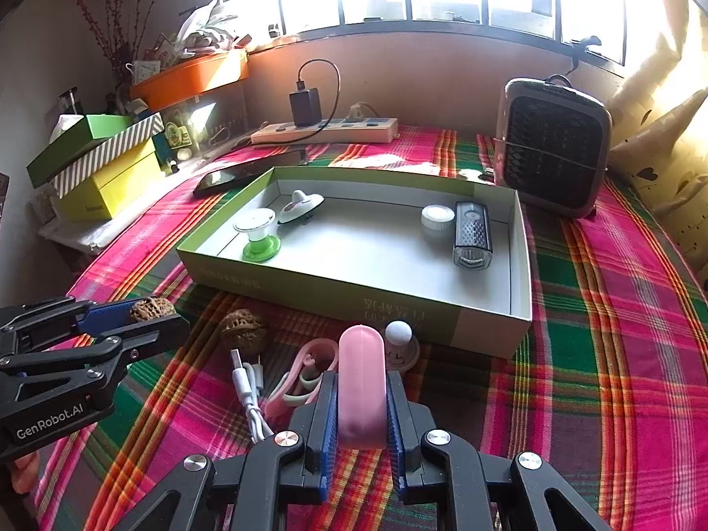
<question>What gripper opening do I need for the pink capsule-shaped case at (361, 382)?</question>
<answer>around 0.7 inches</answer>
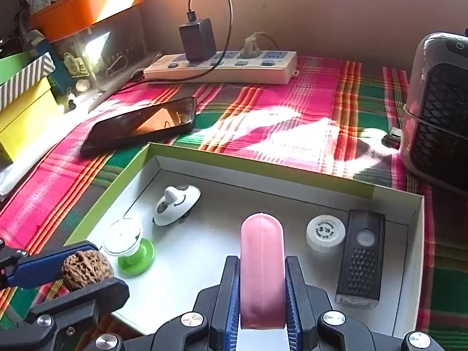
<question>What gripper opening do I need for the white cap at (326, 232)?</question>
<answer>around 1.0 inches</answer>
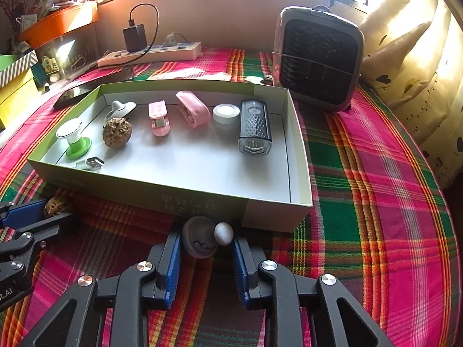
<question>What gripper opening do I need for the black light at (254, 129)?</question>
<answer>around 1.0 inches</answer>
